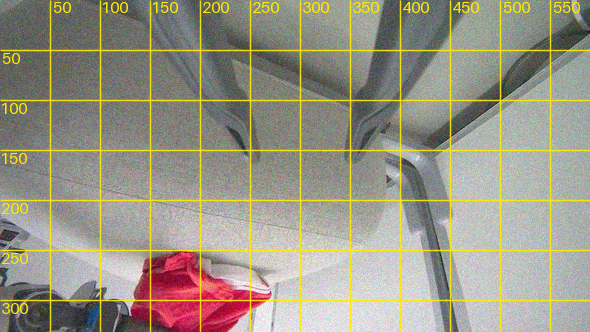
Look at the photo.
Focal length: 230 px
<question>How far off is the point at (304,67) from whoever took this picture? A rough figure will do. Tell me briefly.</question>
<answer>It's about 45 centimeters away.</answer>
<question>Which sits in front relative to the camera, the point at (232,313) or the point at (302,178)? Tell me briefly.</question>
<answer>The point at (302,178) is closest.</answer>
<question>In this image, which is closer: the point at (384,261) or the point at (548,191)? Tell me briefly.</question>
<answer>The nearer one is the point at (548,191).</answer>
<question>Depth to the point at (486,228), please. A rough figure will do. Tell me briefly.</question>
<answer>Estimated at 39 centimeters.</answer>
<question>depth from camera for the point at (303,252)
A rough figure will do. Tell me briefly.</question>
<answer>It's roughly 31 centimeters from the lens.</answer>
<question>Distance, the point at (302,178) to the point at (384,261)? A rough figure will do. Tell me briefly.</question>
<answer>I get 47 centimeters.</answer>
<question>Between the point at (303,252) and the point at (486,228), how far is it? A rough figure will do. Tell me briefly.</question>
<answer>About 34 centimeters.</answer>
